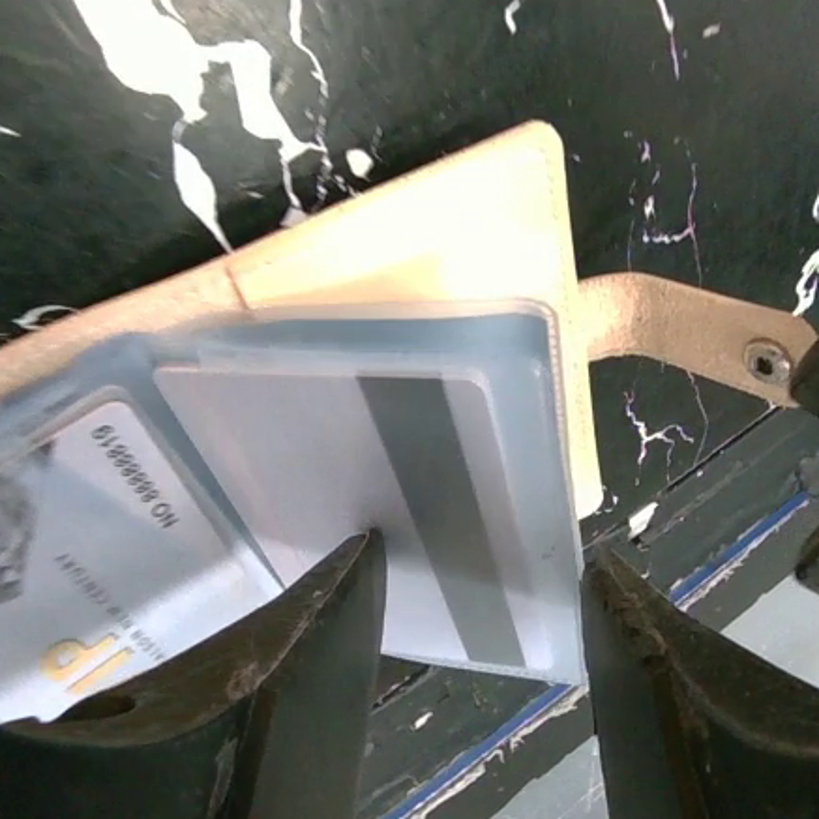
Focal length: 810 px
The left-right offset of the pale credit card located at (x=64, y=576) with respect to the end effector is 6.7 cm left.
